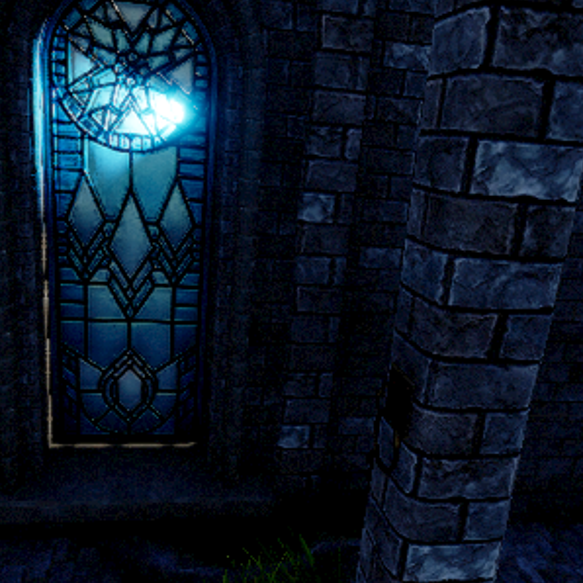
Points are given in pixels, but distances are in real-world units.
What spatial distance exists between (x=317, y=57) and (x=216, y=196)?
129cm

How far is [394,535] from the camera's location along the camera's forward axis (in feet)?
8.41

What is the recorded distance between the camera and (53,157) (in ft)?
15.9

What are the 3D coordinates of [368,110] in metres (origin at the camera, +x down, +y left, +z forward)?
(-1.33, -0.57, 4.85)

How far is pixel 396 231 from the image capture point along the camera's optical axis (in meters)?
5.12

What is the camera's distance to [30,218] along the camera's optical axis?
4.56 metres

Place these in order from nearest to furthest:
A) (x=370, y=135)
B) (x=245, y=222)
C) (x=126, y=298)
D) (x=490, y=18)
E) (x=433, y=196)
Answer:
(x=490, y=18), (x=433, y=196), (x=245, y=222), (x=370, y=135), (x=126, y=298)

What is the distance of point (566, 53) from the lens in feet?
6.95

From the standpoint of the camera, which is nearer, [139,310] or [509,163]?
[509,163]

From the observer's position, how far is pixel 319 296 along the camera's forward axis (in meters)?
5.05

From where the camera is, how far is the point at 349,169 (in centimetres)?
486

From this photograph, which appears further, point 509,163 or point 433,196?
point 433,196

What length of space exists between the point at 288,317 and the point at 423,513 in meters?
2.77

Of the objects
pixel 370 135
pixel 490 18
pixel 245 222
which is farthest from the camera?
pixel 370 135

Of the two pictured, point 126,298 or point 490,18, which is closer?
point 490,18

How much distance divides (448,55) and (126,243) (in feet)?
11.3

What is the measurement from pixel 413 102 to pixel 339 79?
0.63 m

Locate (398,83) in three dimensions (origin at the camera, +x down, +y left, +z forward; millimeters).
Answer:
(-1530, -789, 4846)

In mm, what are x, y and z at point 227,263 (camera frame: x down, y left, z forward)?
(-201, 494, 4849)

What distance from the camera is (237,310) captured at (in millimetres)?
4759

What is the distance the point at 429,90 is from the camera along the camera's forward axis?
244 centimetres

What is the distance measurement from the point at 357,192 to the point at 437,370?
2.84 metres

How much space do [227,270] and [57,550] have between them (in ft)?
9.03
